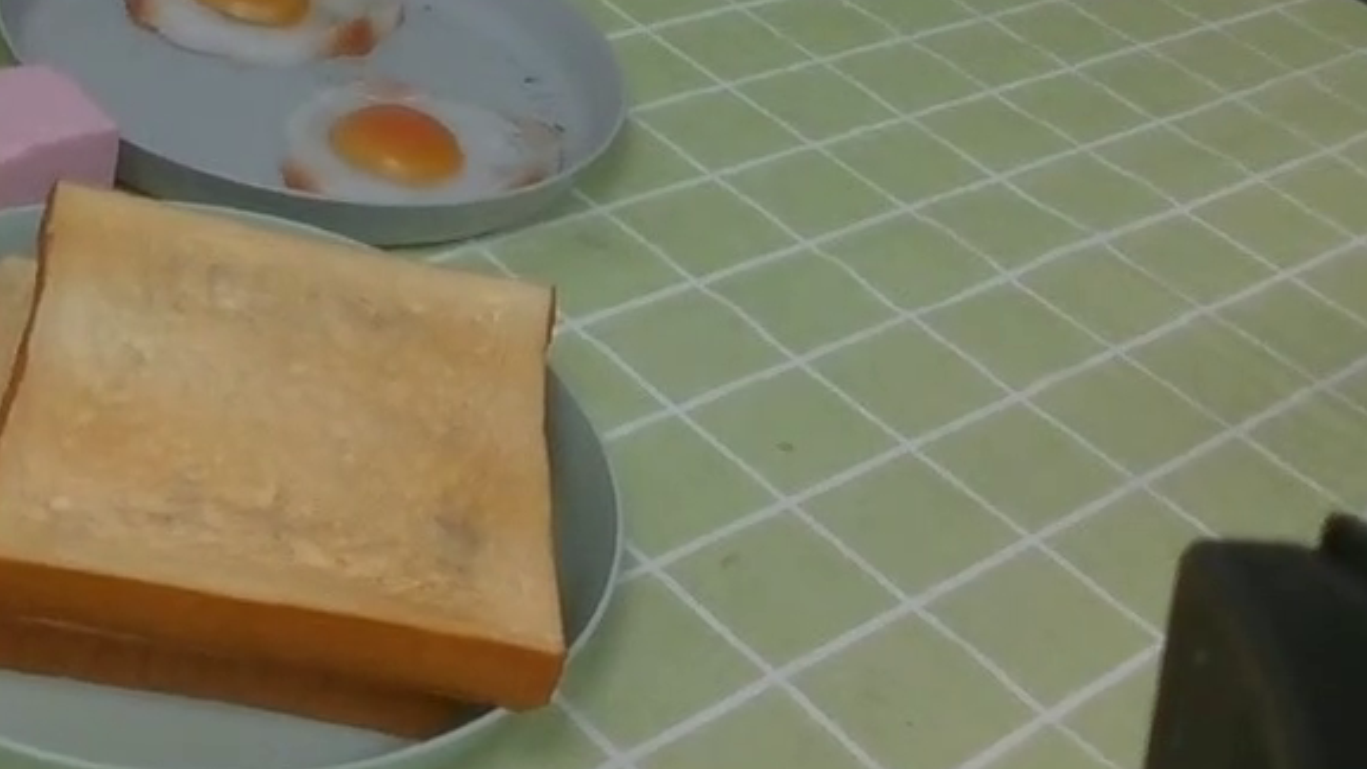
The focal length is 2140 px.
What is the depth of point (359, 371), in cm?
45.2
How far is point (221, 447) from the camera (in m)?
0.43
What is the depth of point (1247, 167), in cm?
73.3
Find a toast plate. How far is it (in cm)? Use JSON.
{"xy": [145, 755], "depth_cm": 41.2}
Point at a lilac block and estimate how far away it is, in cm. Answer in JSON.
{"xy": [20, 126], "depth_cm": 52.5}
